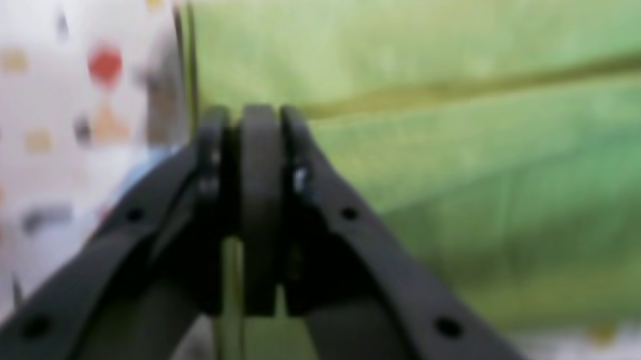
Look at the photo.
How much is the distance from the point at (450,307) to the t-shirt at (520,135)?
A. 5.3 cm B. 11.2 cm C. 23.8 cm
B
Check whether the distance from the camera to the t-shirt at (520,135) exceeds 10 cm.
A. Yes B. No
A
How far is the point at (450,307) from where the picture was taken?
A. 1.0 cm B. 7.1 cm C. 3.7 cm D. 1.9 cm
B
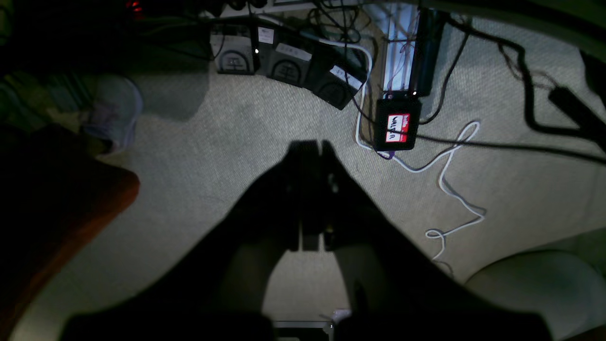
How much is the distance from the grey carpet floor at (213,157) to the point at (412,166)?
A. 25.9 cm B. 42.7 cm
B
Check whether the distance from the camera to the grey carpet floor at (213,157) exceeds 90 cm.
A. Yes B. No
B
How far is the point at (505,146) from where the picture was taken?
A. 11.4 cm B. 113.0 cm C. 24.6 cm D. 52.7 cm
D
